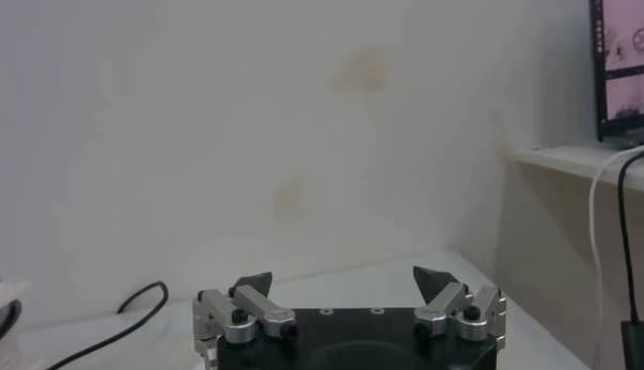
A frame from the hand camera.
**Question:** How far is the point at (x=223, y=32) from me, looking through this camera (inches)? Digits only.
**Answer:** 20.5

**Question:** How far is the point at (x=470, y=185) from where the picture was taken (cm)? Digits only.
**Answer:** 59.9

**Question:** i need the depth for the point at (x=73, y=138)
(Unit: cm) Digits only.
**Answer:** 53.3

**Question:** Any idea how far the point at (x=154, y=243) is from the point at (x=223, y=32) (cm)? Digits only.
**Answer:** 34.8

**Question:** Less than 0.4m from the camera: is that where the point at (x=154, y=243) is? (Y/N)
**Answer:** N

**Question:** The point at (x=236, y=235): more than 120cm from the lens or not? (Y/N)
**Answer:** N

